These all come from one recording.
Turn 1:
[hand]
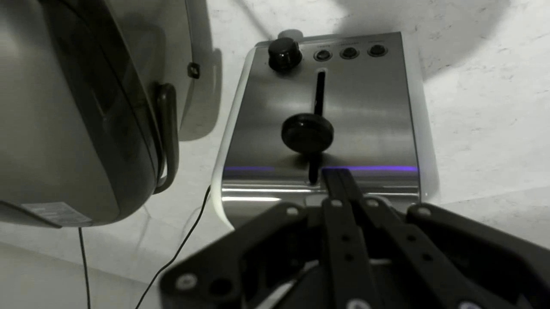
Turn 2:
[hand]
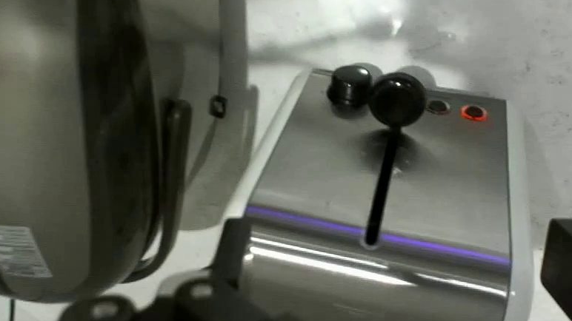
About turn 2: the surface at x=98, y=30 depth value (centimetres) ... 23.3
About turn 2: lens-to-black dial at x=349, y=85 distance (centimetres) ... 33.3
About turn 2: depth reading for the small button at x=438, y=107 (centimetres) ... 32.9
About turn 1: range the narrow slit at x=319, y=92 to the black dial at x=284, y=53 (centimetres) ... 4.4
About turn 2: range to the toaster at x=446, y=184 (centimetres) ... 26.4
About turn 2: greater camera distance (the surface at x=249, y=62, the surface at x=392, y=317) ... surface at x=249, y=62
